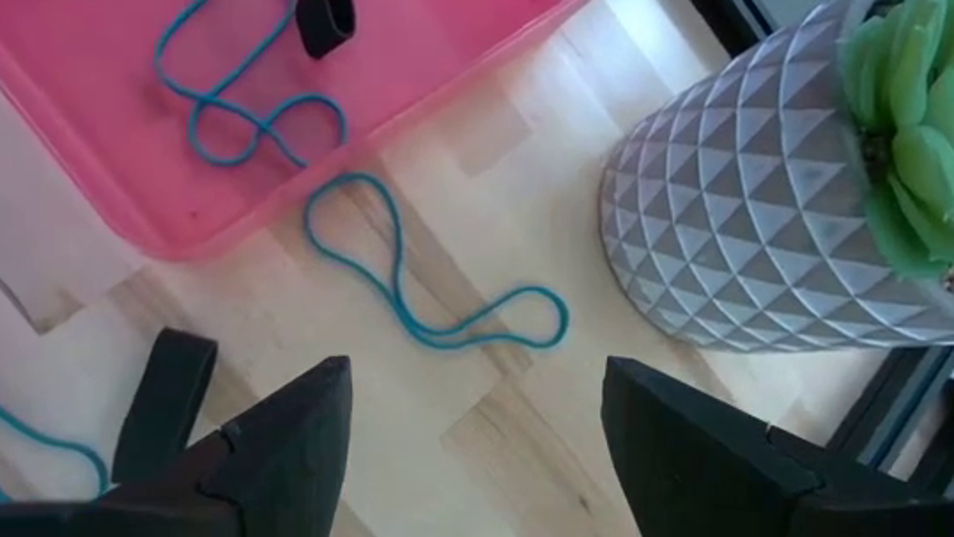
> Horizontally in the image, which side of the pink bin at (57, 27) is the gripper on?
Options: left | right
right
> Is a rightward move of the plant pot at (749, 264) required to bring it in line with the stationary gripper?
Options: Yes | No
No
> To reach the plant pot at (749, 264), which vertical direction in the picture must the pink bin at (57, 27) travel?
Options: down | up
down
> Would the gripper's fingertips be past the plant pot at (749, 264) after a 0.046 meters push forward?
Options: No | Yes
No
